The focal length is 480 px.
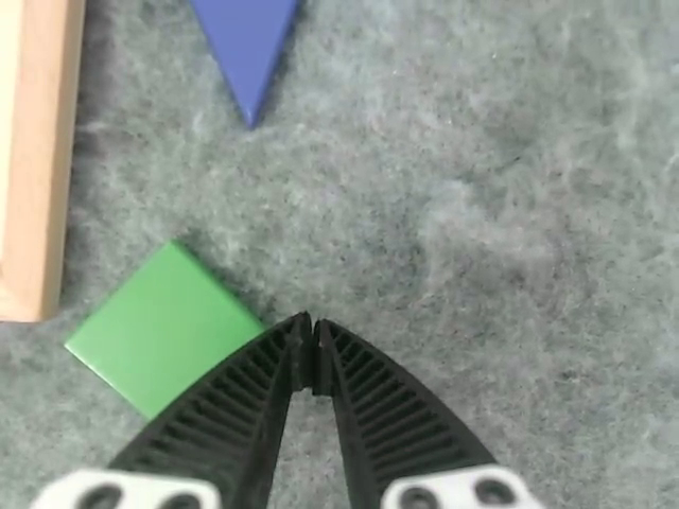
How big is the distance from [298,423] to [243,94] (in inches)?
3.42

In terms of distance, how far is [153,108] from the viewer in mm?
122

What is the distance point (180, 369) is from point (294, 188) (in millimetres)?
53

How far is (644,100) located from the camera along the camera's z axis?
0.135 meters

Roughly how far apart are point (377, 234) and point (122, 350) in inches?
2.72

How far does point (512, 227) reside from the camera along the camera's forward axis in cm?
13.4

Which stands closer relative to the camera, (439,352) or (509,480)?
(509,480)

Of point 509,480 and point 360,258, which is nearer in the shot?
point 509,480

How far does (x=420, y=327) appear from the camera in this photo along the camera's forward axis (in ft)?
0.435

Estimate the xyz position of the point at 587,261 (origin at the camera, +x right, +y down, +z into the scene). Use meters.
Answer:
(0.072, 0.004, 0.137)

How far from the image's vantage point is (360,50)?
0.127 meters

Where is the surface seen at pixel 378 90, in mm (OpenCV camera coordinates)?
(12, -42, 128)

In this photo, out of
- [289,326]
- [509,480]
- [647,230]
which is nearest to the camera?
[509,480]

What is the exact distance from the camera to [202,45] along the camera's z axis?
12.2cm

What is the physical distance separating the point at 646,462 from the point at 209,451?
0.133 meters

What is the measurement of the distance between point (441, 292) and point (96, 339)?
88 mm

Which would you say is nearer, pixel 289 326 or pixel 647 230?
pixel 289 326

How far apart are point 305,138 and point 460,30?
51 mm

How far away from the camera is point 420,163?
131 mm

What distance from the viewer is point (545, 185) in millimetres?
134

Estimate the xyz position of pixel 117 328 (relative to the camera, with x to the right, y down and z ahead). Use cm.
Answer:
(-5.1, 1.9, 11.3)

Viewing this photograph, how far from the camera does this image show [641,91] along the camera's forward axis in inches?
5.32

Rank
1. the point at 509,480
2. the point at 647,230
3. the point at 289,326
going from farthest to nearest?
the point at 647,230 > the point at 289,326 > the point at 509,480
